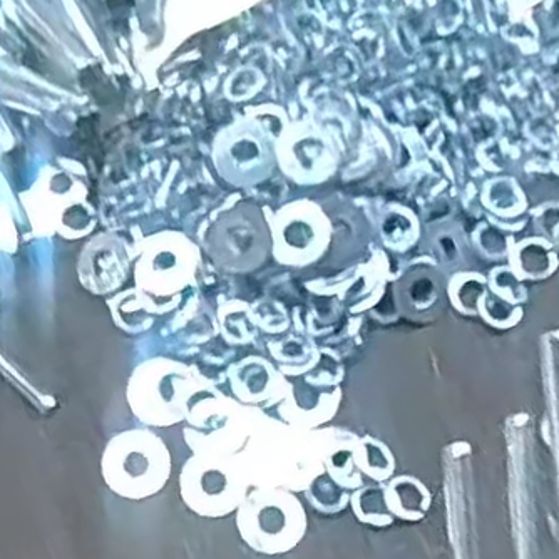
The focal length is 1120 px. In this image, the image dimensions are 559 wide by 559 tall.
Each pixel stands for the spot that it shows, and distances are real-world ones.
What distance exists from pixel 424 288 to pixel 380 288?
0.047ft

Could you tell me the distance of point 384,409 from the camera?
324mm

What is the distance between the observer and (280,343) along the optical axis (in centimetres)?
32.5

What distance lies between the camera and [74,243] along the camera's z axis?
0.336 m

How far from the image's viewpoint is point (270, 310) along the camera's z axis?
12.88 inches

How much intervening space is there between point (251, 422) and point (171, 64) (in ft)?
0.354

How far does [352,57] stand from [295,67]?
0.058 ft

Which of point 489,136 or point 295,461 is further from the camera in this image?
point 489,136

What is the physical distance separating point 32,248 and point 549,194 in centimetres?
15.7

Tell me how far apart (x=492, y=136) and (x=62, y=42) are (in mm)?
132

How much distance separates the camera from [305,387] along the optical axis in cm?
32.3

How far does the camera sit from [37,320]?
32.8cm

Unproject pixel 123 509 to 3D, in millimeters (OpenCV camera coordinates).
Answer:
(-44, 64, 308)

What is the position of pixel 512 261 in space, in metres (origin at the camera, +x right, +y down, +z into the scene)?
(0.069, -0.005, 0.343)

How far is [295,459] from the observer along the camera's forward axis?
12.42 inches

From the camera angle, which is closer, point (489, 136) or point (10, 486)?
point (10, 486)

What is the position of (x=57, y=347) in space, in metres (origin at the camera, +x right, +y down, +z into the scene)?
(-0.065, 0.020, 0.326)

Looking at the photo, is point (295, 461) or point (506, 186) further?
point (506, 186)

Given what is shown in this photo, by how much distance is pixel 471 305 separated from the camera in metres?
0.336

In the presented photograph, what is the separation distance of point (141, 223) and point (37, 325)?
43 mm

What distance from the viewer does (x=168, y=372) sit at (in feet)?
1.056
